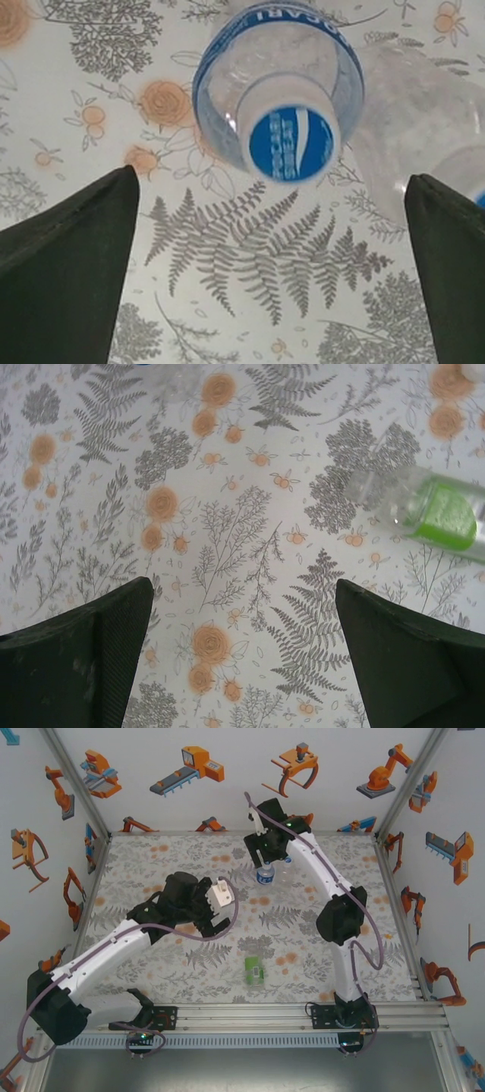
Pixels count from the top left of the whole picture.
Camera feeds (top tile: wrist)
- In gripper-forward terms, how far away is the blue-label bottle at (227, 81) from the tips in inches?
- Estimated 2 in.
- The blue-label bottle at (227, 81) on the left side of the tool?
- Yes
